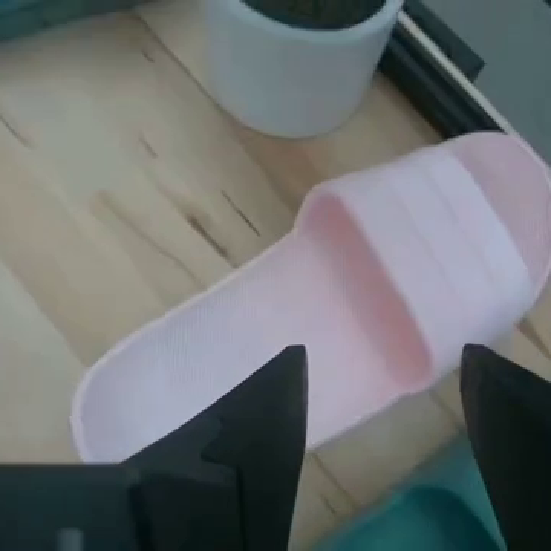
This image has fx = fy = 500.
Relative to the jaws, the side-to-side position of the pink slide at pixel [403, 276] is 15 mm right.
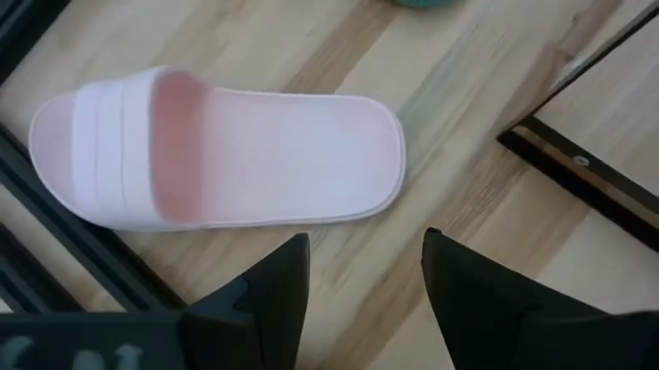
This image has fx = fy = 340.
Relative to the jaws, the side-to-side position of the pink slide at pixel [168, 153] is 104 mm left.
